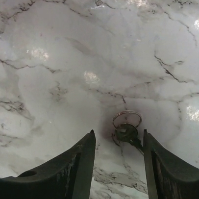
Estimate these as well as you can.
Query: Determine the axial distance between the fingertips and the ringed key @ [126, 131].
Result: roughly 0.8 cm
